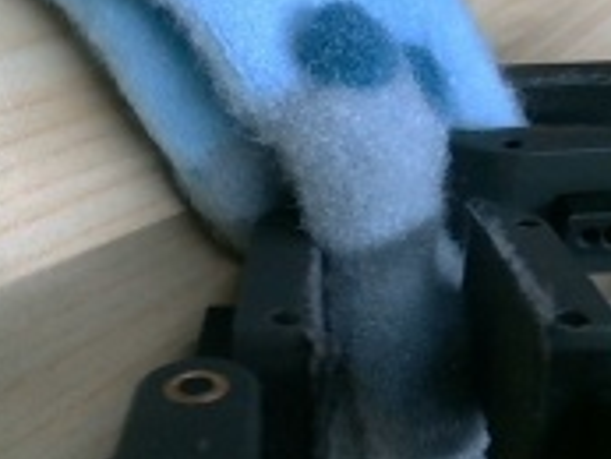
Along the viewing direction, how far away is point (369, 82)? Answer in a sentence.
Seen from the camera, point (369, 82) lies at a depth of 101 mm.
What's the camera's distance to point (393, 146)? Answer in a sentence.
The distance from the camera to point (393, 146) is 102 mm.
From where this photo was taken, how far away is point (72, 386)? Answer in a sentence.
Point (72, 386) sits 88 mm from the camera.
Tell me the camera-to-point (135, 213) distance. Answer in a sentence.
Seen from the camera, point (135, 213) lies at a depth of 100 mm.
